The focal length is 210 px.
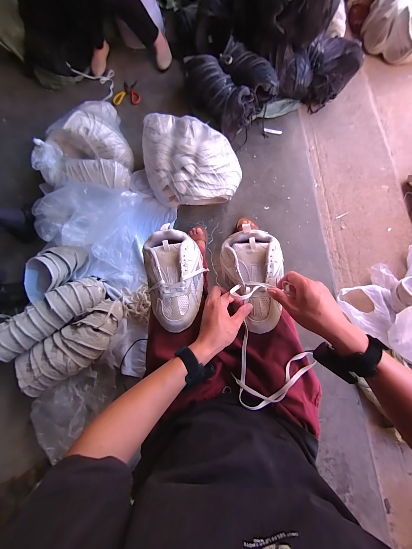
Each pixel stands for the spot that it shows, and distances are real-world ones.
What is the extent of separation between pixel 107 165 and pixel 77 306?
0.61 meters

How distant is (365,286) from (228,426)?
808 millimetres

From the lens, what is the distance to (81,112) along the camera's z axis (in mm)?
908

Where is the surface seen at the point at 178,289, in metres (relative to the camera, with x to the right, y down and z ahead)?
(-0.056, 0.032, 0.442)

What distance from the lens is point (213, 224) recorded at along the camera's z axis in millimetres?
992

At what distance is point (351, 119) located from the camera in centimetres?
106.3

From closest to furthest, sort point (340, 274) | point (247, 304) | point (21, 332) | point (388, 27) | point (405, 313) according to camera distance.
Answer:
1. point (247, 304)
2. point (405, 313)
3. point (21, 332)
4. point (340, 274)
5. point (388, 27)

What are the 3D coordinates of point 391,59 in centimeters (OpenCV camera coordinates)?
(96.3, -112.0, 110.9)

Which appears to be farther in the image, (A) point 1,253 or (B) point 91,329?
(A) point 1,253

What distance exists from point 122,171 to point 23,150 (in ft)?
1.94

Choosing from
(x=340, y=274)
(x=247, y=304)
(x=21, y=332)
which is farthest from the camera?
(x=340, y=274)

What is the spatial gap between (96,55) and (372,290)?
179.6 cm

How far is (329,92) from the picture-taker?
1008 millimetres

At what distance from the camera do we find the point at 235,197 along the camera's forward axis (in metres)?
1.01

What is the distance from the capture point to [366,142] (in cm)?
102.6

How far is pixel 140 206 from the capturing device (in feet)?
3.37

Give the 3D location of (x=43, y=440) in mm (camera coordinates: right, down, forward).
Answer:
(-582, 594, 764)

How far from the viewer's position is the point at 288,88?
1.02 meters

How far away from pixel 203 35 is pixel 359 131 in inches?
36.72

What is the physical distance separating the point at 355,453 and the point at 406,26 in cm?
181.9

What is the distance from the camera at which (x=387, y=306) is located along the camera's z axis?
835 millimetres

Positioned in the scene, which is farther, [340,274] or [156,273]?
[340,274]

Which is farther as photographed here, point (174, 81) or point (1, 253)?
point (174, 81)
